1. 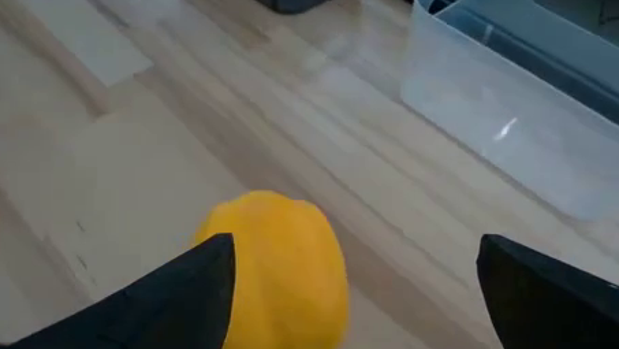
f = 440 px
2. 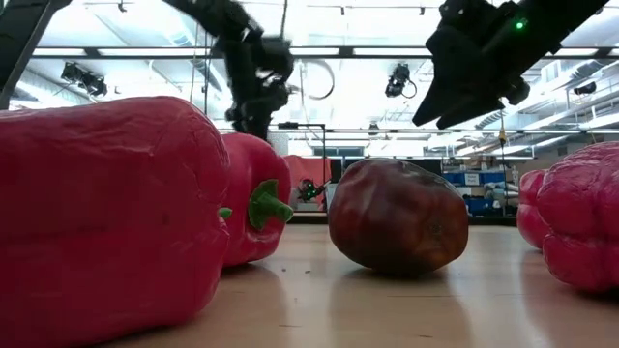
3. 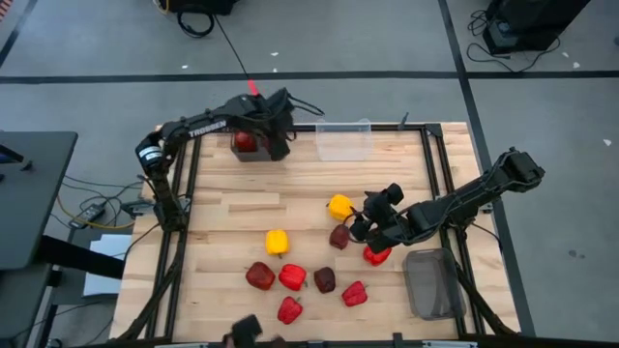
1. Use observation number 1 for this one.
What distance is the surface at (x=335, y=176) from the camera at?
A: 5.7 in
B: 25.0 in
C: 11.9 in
C: 11.9 in
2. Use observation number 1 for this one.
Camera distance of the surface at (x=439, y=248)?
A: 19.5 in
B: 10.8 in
B: 10.8 in
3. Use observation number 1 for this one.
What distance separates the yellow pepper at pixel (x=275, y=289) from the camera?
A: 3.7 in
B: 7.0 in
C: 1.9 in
B: 7.0 in
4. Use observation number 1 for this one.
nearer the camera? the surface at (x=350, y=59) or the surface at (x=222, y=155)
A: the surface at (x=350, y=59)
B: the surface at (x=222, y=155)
B: the surface at (x=222, y=155)
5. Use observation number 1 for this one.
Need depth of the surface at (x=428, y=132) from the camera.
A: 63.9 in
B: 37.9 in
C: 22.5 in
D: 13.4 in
D: 13.4 in
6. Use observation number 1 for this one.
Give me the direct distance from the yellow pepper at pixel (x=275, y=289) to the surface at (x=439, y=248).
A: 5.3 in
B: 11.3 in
A: 5.3 in
